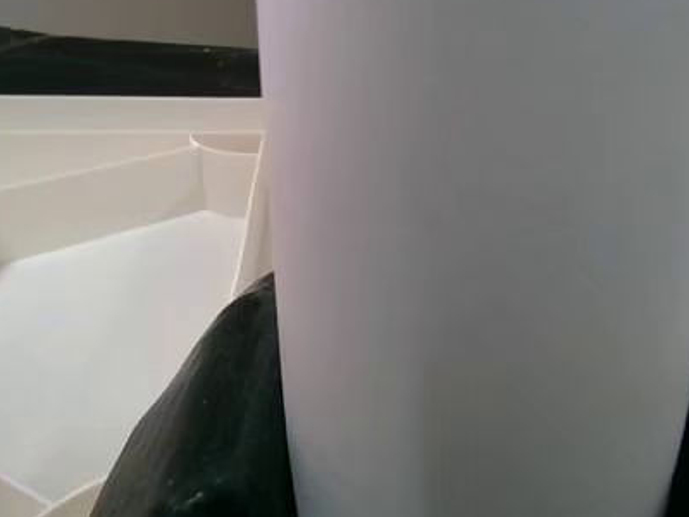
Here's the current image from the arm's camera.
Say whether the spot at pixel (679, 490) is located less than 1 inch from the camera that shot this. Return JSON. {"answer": false}
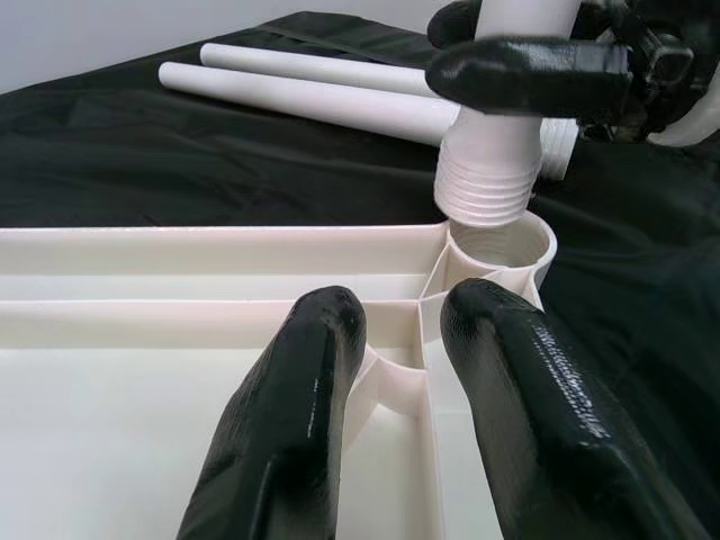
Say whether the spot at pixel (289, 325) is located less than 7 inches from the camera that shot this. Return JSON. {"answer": true}
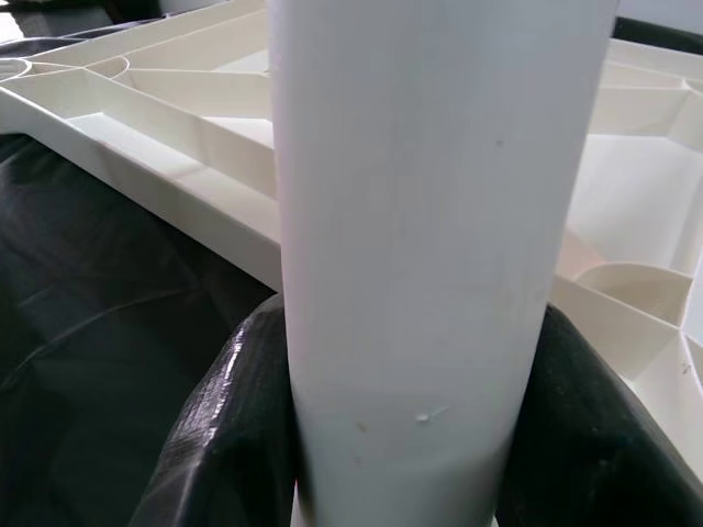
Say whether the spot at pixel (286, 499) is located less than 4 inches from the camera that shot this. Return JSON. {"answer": true}
